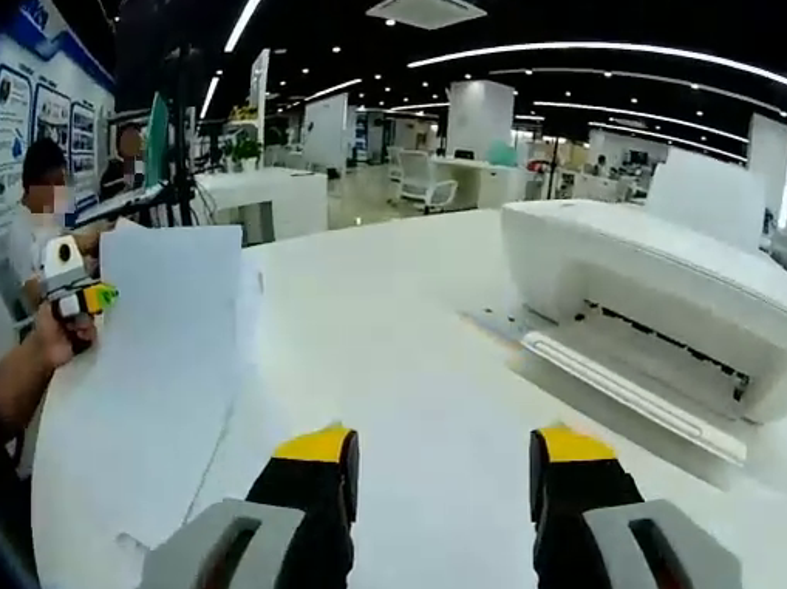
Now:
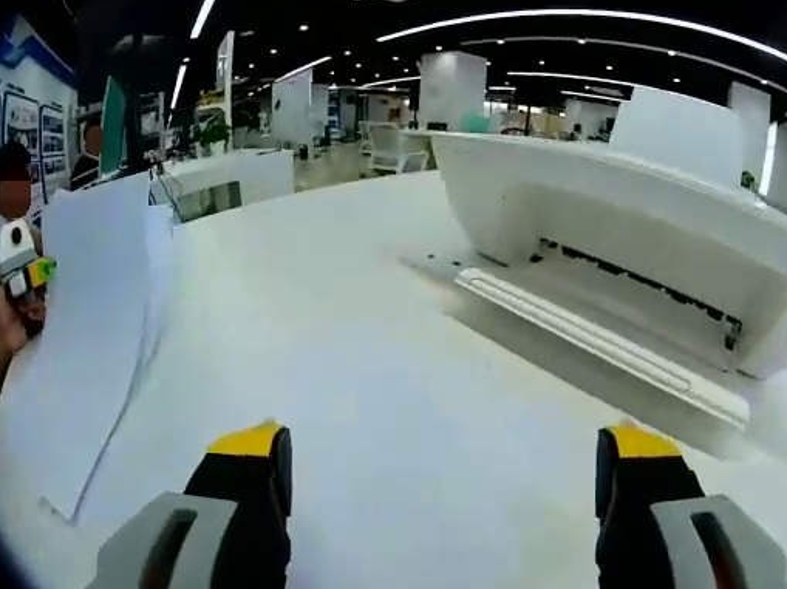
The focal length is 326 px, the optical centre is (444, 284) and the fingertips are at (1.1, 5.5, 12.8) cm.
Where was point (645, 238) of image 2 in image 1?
[671, 307]
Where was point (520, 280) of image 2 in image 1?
[571, 341]
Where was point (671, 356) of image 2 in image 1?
[688, 407]
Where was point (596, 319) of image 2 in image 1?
[630, 376]
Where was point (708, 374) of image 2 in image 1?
[717, 423]
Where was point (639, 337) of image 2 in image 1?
[663, 392]
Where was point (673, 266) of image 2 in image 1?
[694, 330]
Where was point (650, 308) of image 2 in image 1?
[673, 364]
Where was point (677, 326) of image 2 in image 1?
[695, 381]
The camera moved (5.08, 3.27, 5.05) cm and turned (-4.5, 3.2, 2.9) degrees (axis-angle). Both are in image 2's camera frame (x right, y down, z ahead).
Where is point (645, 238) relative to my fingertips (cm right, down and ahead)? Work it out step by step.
Match in image 1: (671, 307)
Lens distortion: too large to triangulate
Estimated depth ≈ 24.5 cm
Right of the camera ≈ 17.7 cm
Down from the camera ≈ -4.0 cm
From the fingertips = (right, down, depth) − fingertips = (17.7, -4.0, 24.5) − (1.1, 5.5, 12.8) = (16.6, -9.5, 11.7) cm
If I closed now, would that point be between the fingertips? no
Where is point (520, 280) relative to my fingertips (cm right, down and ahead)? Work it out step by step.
Match in image 1: (571, 341)
Lens distortion: too large to triangulate
Estimated depth ≈ 32.5 cm
Right of the camera = (x − centre x) × depth / focal length = (520 − 444) × 32.5 / 326 = 7.6 cm
Down from the camera = (y − centre y) × depth / focal length = (280 − 284) × 32.5 / 326 = -0.4 cm
From the fingertips = (right, down, depth) − fingertips = (7.6, -0.4, 32.5) − (1.1, 5.5, 12.8) = (6.5, -5.9, 19.7) cm
If I closed now, would that point be between the fingertips? no
